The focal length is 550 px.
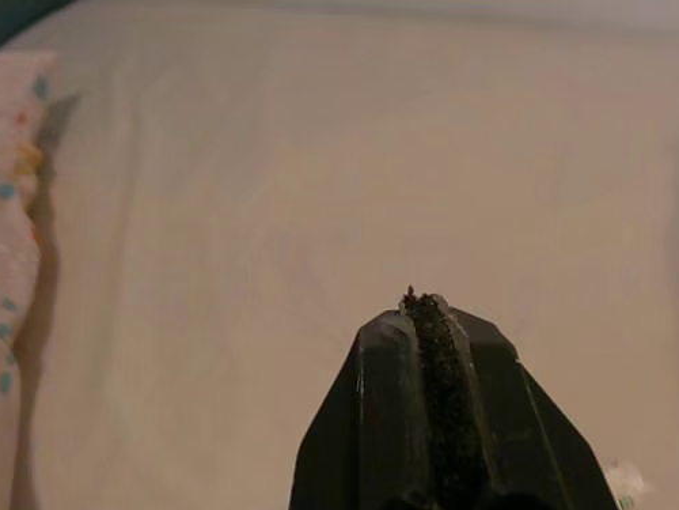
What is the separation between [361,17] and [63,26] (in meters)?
0.51

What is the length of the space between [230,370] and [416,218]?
22.6 cm

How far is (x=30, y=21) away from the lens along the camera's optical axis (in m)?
0.99

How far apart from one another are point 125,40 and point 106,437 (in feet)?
2.26

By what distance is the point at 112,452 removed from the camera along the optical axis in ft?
1.34

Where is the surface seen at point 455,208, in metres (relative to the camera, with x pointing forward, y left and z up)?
(0.535, -0.113, 0.045)

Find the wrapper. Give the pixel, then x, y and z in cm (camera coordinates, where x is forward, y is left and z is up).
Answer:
(625, 483), at (33.6, -18.2, -14.5)

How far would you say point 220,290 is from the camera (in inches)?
19.73

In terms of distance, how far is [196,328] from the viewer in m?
0.47

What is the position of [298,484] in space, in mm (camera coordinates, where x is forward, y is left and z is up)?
(65, 5, -27)

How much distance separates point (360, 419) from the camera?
0.221 feet

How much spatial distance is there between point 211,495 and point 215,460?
2.5 cm

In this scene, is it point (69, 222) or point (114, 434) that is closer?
point (114, 434)

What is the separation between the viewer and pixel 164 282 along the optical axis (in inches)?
20.26

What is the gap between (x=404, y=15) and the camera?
85.2 cm

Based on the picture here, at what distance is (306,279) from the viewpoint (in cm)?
49.8

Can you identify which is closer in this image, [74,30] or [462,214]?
[462,214]

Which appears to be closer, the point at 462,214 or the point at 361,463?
the point at 361,463
